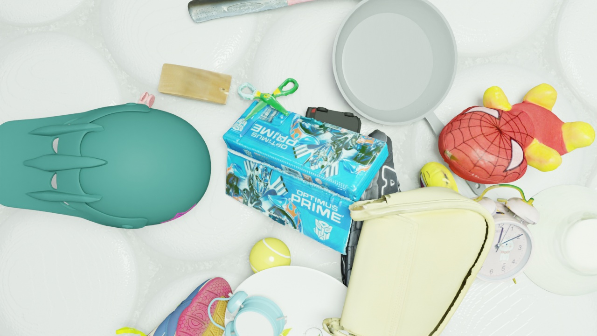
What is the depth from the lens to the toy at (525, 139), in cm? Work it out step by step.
Edges: (438, 135), (594, 135)
Actual size across the view ≈ 22.7 cm
Size in pixels = 594 - 438 = 156 px
Focal length ≈ 430 px
Depth = focal length × actual size / size in pixels = 430 × 22.7 / 156 = 62.6 cm
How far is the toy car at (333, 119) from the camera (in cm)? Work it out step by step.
Edges: (307, 108), (361, 124)
Actual size across the view ≈ 9.1 cm
Size in pixels = √((361 - 307)² + (124 - 108)²) = 56 px
Depth = focal length × actual size / size in pixels = 430 × 9.1 / 56 = 69.9 cm
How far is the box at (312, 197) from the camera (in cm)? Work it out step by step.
Edges: (223, 134), (361, 196)
Actual size across the view ≈ 22.1 cm
Size in pixels = √((361 - 223)² + (196 - 134)²) = 151 px
Depth = focal length × actual size / size in pixels = 430 × 22.1 / 151 = 62.9 cm
